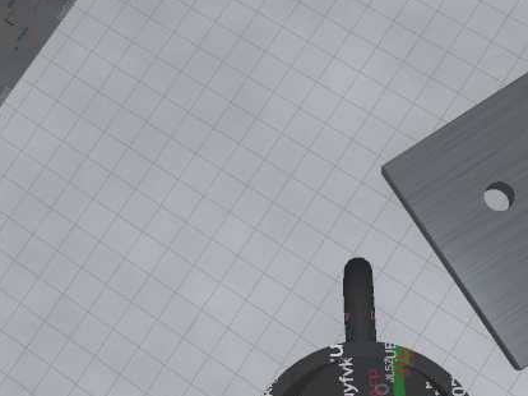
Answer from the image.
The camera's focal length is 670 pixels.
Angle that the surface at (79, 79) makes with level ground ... 0 deg
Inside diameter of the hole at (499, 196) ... 1.2 centimeters
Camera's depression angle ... 73 deg
